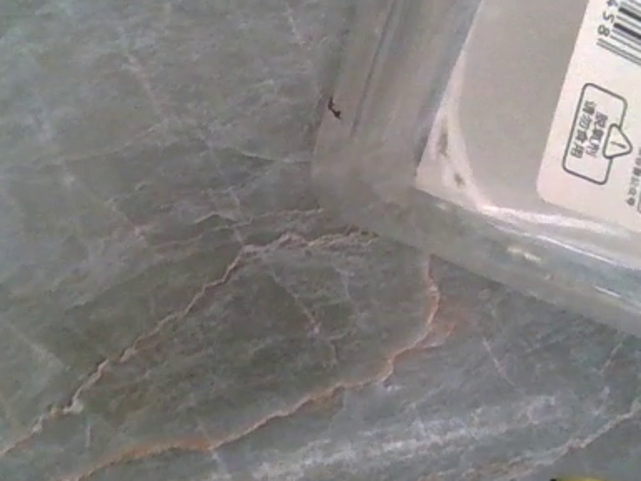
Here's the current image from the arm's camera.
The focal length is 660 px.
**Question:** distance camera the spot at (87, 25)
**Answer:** approx. 5.2 in

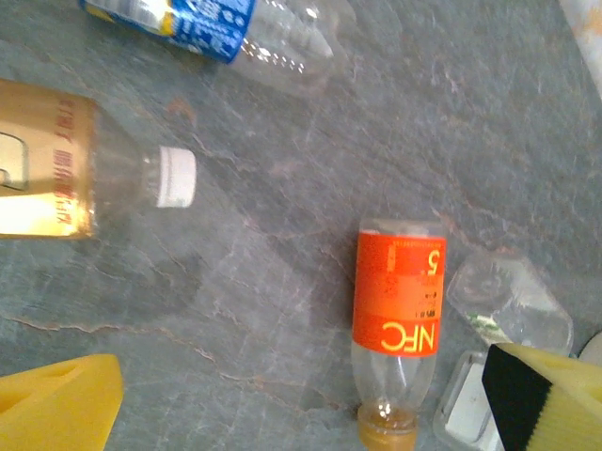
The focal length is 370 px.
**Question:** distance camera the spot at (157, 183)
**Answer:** approx. 6.8 in

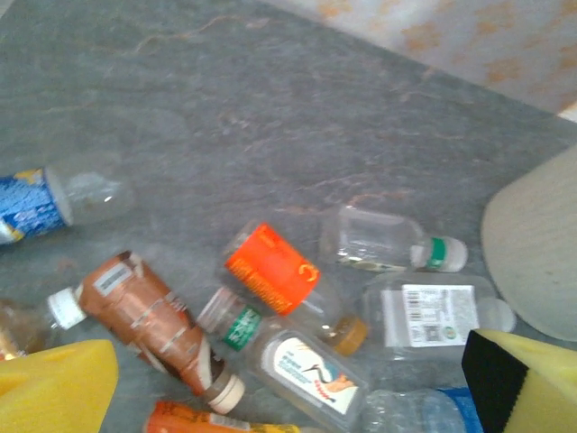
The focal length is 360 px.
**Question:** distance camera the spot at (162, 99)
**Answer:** approx. 16.5 in

